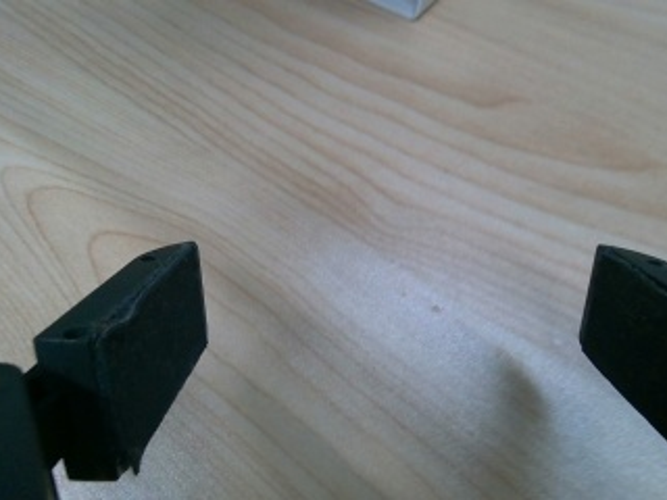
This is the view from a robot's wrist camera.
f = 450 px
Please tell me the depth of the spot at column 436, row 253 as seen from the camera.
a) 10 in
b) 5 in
b)
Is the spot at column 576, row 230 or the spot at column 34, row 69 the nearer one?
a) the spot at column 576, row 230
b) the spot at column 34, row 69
a)
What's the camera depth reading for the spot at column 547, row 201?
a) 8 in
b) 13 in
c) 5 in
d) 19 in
c)
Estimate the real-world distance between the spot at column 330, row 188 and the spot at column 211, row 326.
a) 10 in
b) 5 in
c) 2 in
c)
